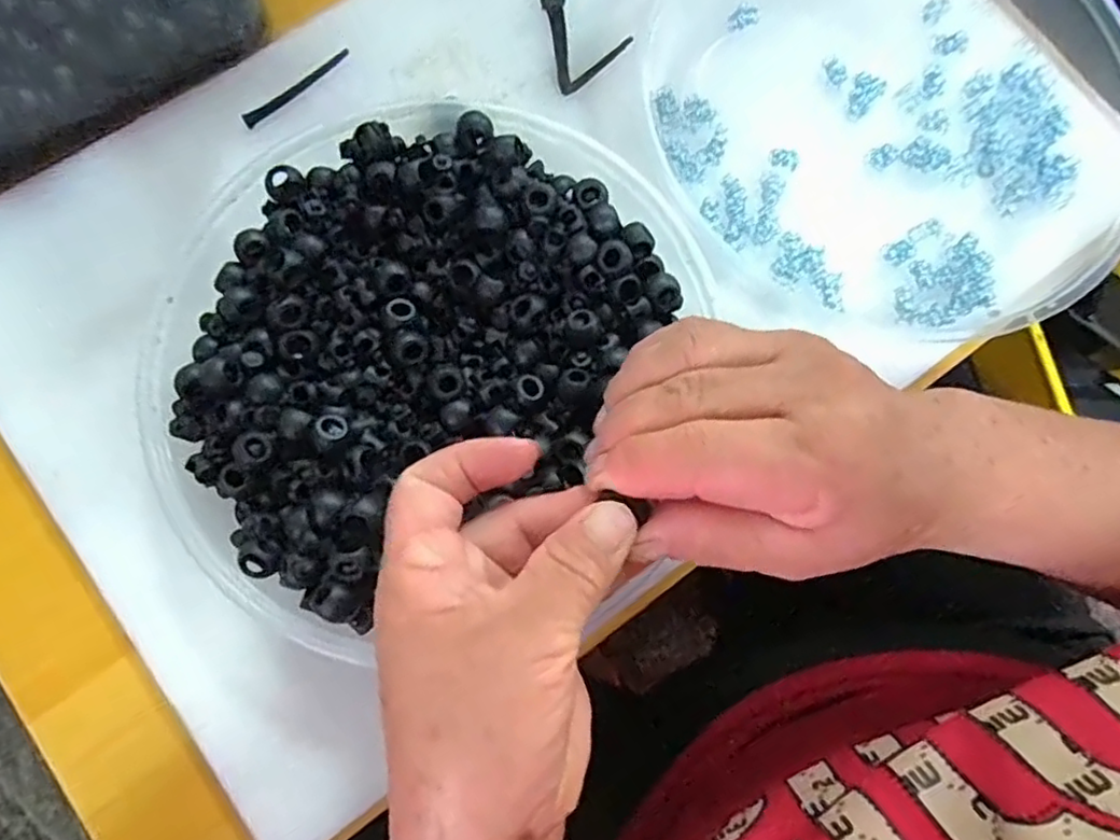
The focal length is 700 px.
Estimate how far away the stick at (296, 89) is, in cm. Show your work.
Edge pixels: (244, 124), (348, 50)
True size ≈ 6.3 cm
Size in the image = √((348 − 244)² + (124 − 50)²) = 128 px
Depth = focal length × true size / size in the image = 700 × 6.3 / 128 = 34.5 cm
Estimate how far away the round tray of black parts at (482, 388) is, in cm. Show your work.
Edge pixels: (182, 542), (624, 162)
True size ≈ 24.8 cm
Size in the image = √((624 − 182)² + (542 − 162)²) = 583 px
Depth = focal length × true size / size in the image = 700 × 24.8 / 583 = 29.8 cm
